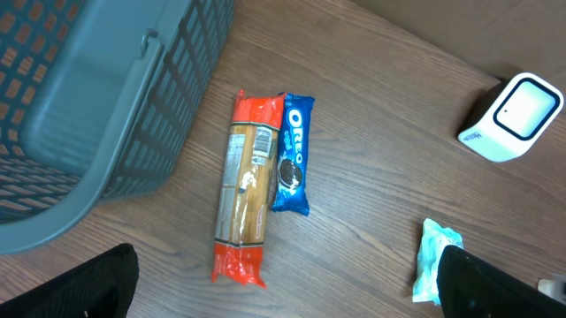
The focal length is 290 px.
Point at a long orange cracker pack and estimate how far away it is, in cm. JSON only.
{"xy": [258, 110], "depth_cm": 44.3}
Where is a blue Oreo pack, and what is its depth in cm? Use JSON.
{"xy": [294, 133], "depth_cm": 45.1}
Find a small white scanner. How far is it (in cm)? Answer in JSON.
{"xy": [514, 114], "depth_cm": 44.9}
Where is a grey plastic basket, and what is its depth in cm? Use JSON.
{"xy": [109, 61], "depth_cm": 47.1}
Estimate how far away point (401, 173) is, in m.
0.495
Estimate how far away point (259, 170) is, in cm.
43.1
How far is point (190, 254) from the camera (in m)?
0.448
